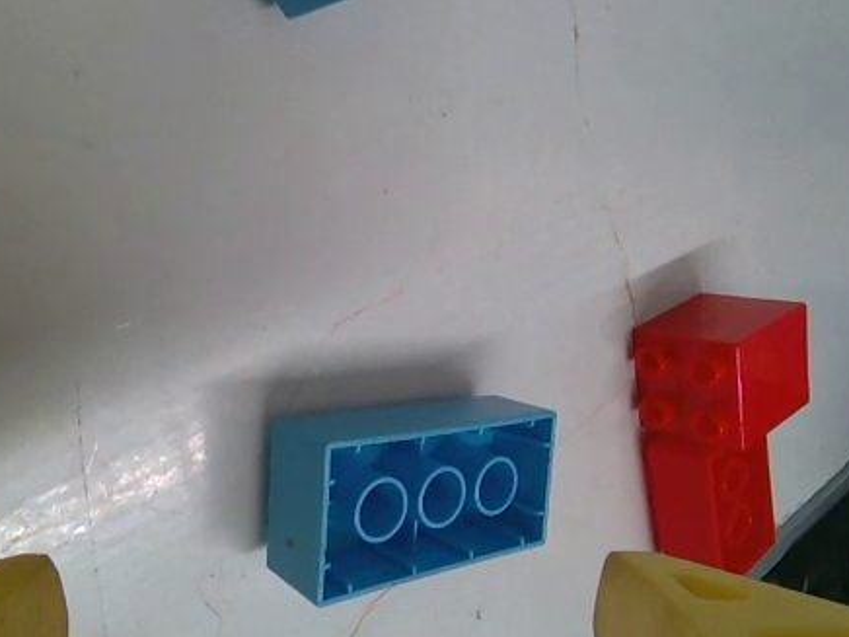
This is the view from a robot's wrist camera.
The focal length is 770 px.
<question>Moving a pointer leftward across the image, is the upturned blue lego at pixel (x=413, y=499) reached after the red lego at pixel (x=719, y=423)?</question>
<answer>yes</answer>
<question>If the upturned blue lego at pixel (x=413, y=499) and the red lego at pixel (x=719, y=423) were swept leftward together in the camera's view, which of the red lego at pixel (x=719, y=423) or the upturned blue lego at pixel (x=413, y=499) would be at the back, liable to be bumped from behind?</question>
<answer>the red lego</answer>
